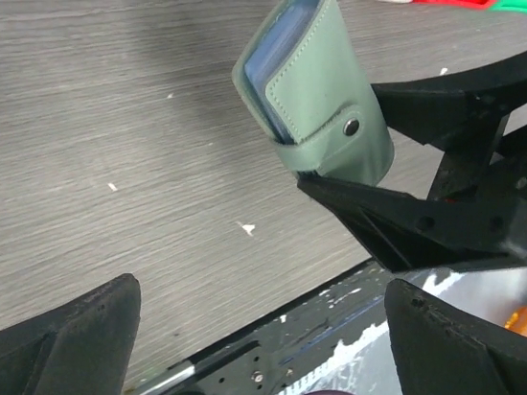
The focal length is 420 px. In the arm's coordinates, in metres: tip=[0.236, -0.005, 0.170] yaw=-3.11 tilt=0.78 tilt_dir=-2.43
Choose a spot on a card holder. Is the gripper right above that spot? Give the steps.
Card holder: at (316, 93)
Spot straight below the gripper: (111, 181)
Error right in the picture ≈ 0.068 m
Error up in the picture ≈ 0.058 m
Picture right, in the arm's axes = (cos(yaw), sin(yaw)) = (cos(-3.11), sin(-3.11)) = (-1.000, -0.032)
Picture up, in the arm's axes = (-sin(yaw), cos(yaw)) = (0.032, -1.000)
Move = error right * picture right + error up * picture up = 0.068 * (-1.000, -0.032) + 0.058 * (0.032, -1.000) = (-0.066, -0.060) m
New position = tip + move = (0.236, -0.005) + (-0.066, -0.060) = (0.170, -0.065) m
Length of the move = sqrt((-0.066)^2 + (-0.060)^2) = 0.089 m
Lined up (within 0.02 m)? 0.089 >= 0.02, so no
